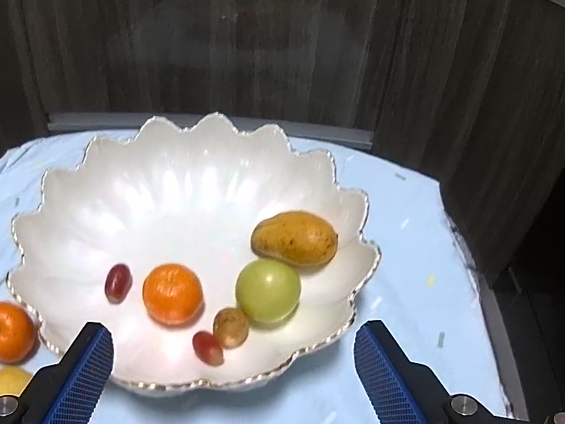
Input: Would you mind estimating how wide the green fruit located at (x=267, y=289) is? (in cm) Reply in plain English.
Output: Best guess: 4.7 cm.
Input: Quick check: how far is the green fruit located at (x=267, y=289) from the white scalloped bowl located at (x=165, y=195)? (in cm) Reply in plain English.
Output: I get 16.8 cm.
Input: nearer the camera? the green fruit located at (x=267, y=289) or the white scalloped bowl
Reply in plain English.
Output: The closer one is the green fruit.
